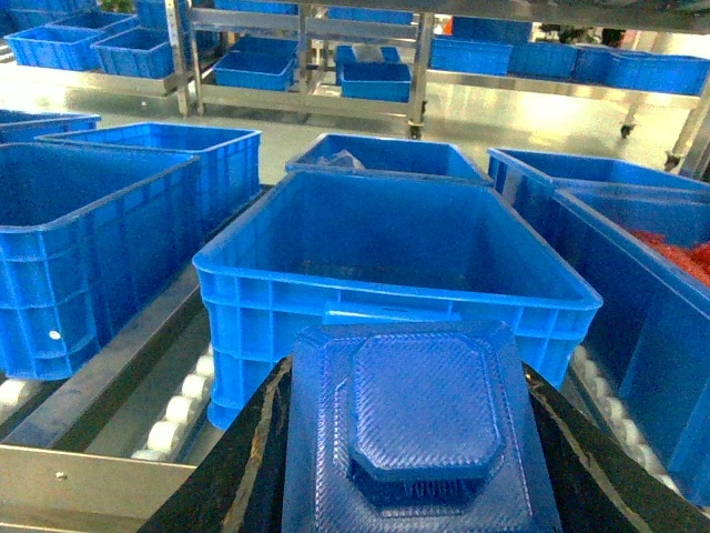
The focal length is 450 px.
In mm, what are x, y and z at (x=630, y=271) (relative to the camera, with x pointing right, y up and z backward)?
(295, 5, -495)

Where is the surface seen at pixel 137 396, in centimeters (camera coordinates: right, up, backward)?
(-24.0, -12.7, -46.7)

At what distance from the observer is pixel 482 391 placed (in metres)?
0.074

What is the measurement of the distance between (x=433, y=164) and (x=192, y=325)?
29.69 inches

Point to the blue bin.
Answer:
(394, 261)

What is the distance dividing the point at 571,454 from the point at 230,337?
33.1 cm

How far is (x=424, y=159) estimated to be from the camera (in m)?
1.123

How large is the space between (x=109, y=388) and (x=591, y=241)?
596 millimetres

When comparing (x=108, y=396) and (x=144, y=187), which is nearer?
(x=108, y=396)

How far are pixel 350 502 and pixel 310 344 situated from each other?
2.7 cm

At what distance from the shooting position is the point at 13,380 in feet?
1.454

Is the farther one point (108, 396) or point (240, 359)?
point (108, 396)

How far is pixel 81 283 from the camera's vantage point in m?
0.449

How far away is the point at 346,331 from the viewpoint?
82mm

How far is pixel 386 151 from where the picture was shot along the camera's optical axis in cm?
112.7

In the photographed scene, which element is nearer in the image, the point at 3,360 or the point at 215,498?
the point at 215,498

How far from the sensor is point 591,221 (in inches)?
23.48

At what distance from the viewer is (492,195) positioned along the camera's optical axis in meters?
0.682
